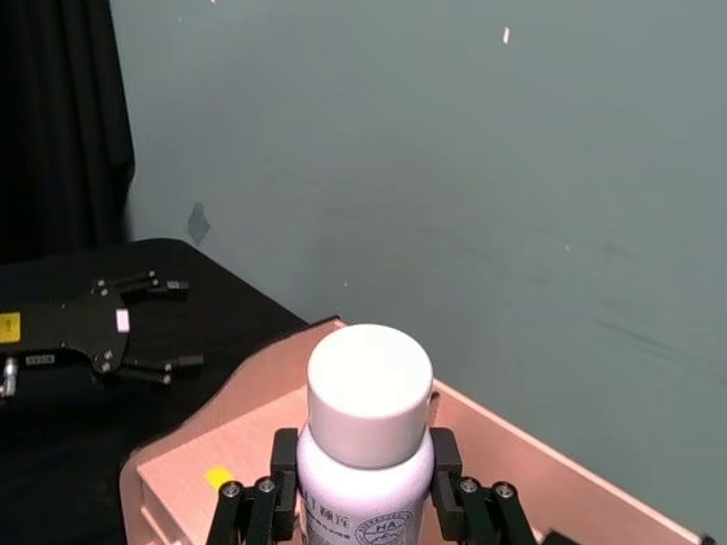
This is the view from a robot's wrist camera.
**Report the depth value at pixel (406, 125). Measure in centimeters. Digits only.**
50.8

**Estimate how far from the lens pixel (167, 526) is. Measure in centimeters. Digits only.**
30.7

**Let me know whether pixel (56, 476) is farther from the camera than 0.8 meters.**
Nope.

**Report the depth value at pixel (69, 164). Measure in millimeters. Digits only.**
884

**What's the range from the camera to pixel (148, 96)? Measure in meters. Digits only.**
0.845

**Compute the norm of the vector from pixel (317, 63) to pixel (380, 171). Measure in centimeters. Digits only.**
14.4

